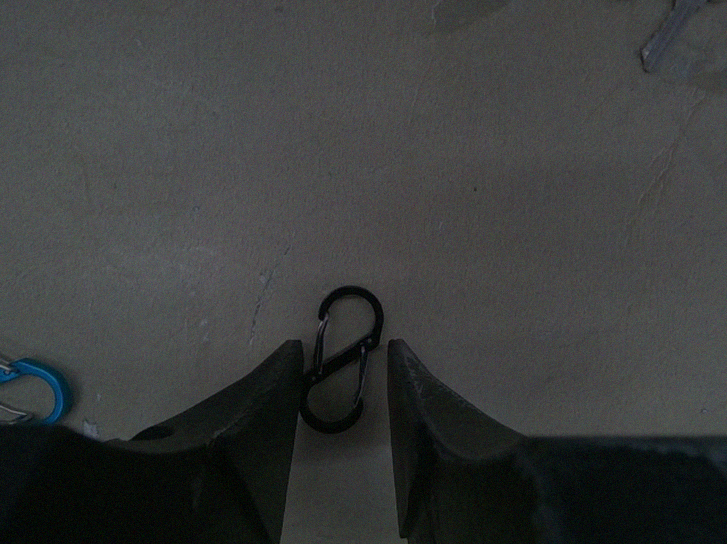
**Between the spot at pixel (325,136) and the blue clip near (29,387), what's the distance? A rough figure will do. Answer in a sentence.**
Measured in 3D, the distance from the spot at pixel (325,136) to the blue clip near (29,387) is 5 inches.

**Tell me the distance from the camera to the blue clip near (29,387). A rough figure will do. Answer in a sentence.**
Along the camera's viewing axis, the blue clip near (29,387) is 6 inches out.

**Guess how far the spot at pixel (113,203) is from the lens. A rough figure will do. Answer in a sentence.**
The depth of the spot at pixel (113,203) is 6 inches.

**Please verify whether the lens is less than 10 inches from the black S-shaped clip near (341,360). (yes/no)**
Yes.

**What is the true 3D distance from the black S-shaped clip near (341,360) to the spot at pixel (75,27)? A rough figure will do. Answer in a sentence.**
The black S-shaped clip near (341,360) and the spot at pixel (75,27) are 5 inches apart.

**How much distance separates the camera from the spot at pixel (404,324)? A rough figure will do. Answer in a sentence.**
From the lens, the spot at pixel (404,324) is about 6 inches away.

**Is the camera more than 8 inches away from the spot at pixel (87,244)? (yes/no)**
No.

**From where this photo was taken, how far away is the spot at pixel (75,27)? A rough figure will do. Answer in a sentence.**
The image puts the spot at pixel (75,27) at a depth of 6 inches.

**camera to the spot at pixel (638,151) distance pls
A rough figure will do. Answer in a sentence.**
The camera is separated from the spot at pixel (638,151) by 6 inches.

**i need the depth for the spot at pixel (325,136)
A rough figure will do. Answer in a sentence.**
As far as I can tell, the spot at pixel (325,136) is 6 inches from the camera.

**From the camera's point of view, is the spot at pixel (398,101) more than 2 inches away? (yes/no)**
Yes.

